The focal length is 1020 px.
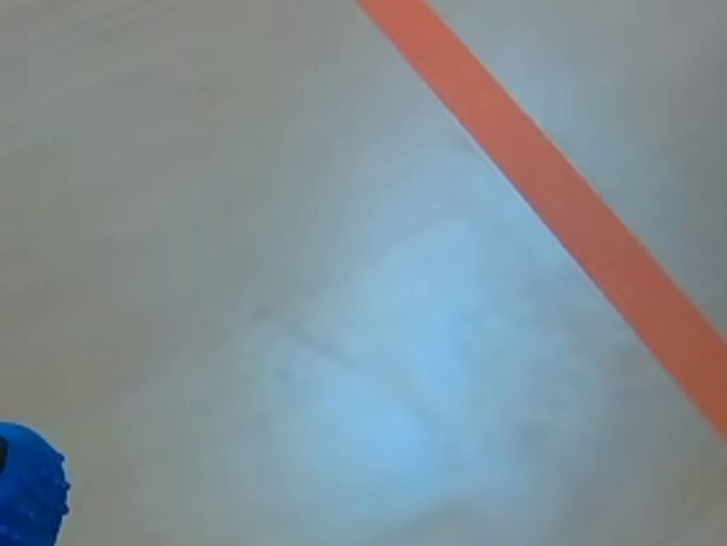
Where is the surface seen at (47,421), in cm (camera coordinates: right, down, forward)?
(-8.4, 3.9, 26.7)

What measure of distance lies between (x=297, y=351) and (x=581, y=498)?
0.085m

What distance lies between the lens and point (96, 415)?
0.876 feet

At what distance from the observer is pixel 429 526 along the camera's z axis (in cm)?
24.9

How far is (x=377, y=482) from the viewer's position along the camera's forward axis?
0.256 m

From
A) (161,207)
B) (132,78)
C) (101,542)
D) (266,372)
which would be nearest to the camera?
(101,542)

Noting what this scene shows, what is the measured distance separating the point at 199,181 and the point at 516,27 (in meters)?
0.114

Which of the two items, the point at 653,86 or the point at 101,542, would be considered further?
the point at 653,86

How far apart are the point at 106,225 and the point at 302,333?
6.8 cm

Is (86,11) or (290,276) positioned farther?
(86,11)

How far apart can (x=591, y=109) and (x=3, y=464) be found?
255 mm

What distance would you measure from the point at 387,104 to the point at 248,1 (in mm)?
63

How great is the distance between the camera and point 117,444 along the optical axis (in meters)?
0.263

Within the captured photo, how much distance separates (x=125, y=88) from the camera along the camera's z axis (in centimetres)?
32.7

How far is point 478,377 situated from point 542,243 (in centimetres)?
4.7

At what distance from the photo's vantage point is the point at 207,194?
1.000 feet

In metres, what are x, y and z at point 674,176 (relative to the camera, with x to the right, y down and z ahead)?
(0.091, -0.028, 0.305)

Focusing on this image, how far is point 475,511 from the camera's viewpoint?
0.824 ft

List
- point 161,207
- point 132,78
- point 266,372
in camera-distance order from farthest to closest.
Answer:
point 132,78
point 161,207
point 266,372

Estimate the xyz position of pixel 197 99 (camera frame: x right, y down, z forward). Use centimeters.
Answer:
(-5.1, -5.3, 32.4)

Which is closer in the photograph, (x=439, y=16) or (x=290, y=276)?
(x=290, y=276)

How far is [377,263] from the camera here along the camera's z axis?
0.291m

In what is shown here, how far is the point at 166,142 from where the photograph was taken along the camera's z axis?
1.034ft
